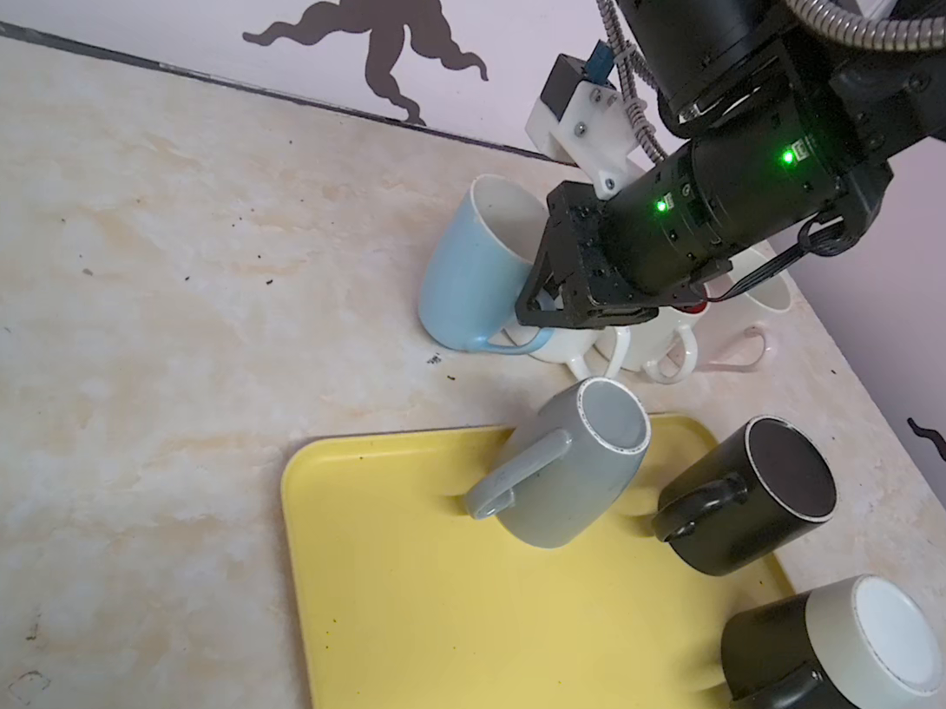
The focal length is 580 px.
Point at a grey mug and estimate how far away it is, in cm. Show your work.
Pixel: (567, 463)
Edges: (507, 528), (631, 393)
Size in the image = sqrt((631 - 507)^2 + (528 - 393)^2) = 183 px
Physical size: about 11.7 cm
Depth = focal length * physical size / size in the image = 580 * 11.7 / 183 = 37.1 cm
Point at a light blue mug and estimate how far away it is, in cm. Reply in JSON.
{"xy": [492, 239], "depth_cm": 37.3}
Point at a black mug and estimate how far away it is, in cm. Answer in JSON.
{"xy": [752, 496], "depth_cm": 38.7}
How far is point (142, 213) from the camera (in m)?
0.42
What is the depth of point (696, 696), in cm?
39.1
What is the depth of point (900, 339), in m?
0.75
